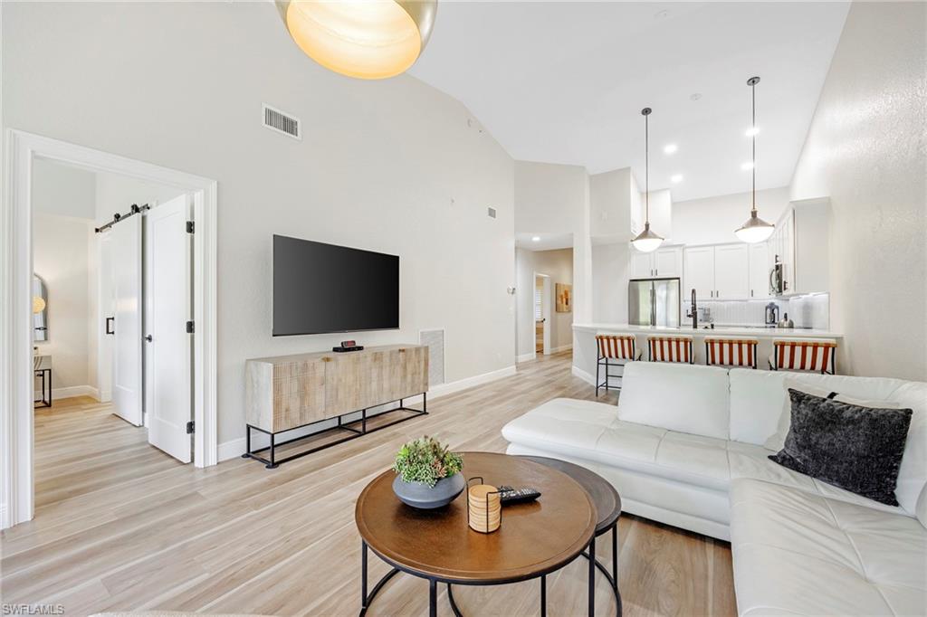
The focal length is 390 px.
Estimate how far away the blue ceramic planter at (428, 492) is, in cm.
137.1
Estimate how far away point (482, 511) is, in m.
1.28
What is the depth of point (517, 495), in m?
1.47
